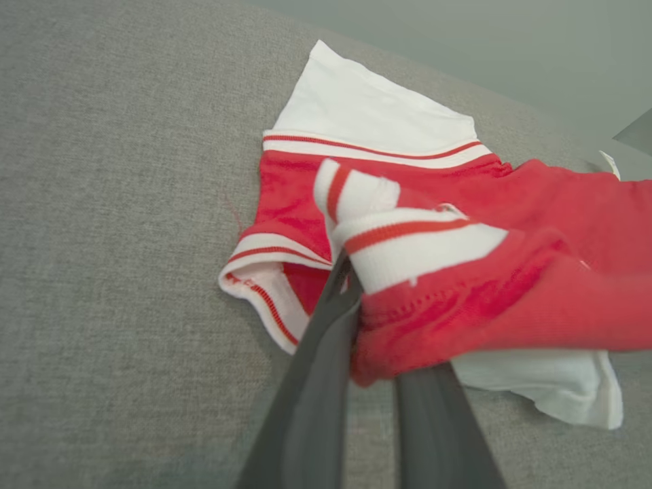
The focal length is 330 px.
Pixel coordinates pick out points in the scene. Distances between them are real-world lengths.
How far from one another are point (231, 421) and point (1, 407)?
0.214 ft

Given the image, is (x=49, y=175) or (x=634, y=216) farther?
(x=634, y=216)

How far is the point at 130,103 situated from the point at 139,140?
2.4cm

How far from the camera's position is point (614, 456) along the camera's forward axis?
0.515 feet

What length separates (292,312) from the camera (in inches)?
5.22

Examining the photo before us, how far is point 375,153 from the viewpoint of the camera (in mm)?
185

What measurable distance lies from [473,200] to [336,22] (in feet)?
1.519

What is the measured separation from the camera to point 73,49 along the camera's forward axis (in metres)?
0.167

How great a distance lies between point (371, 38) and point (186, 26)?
0.421 metres

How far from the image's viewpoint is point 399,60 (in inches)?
11.42

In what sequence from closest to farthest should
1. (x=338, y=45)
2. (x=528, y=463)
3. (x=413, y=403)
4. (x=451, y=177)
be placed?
1. (x=413, y=403)
2. (x=528, y=463)
3. (x=451, y=177)
4. (x=338, y=45)

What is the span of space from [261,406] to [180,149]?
115mm

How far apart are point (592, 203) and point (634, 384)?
0.137 m

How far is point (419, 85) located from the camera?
0.273 m

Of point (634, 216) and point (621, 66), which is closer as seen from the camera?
point (634, 216)

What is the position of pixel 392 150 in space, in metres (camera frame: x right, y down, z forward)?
(0.040, -0.057, 0.194)

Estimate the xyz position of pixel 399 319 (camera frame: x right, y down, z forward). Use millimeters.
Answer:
(15, 16, 69)

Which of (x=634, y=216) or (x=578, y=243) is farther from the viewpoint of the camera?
(x=634, y=216)

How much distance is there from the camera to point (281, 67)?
0.702ft

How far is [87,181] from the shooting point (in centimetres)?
13.6

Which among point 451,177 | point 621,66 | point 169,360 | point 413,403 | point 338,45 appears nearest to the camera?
point 413,403

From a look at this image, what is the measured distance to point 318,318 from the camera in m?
0.074

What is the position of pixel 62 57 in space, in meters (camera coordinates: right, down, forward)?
(-0.127, -0.090, 0.162)
